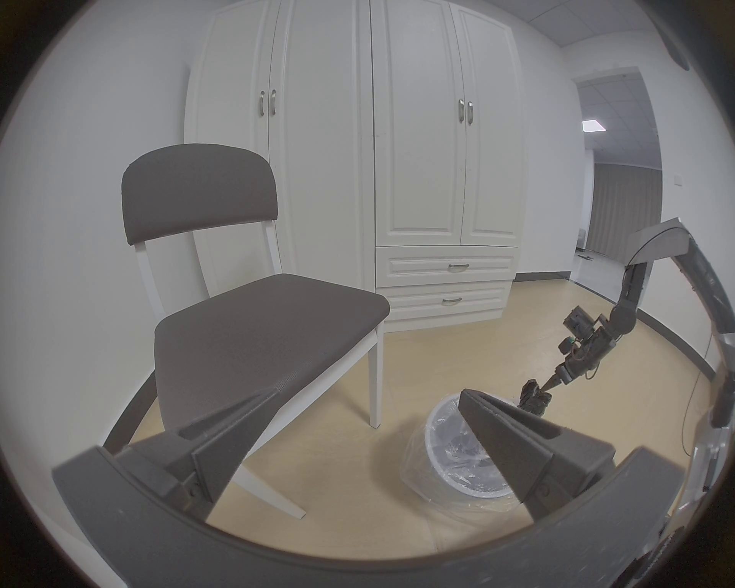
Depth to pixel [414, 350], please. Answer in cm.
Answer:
88.3 centimeters
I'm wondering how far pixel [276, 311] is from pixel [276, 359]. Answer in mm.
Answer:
129 millimeters
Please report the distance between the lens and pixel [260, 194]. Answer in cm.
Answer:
45.3 centimeters
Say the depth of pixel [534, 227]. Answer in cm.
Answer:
142.6 centimeters
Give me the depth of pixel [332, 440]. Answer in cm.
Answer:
50.4 centimeters
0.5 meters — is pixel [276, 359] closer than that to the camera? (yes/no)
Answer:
yes
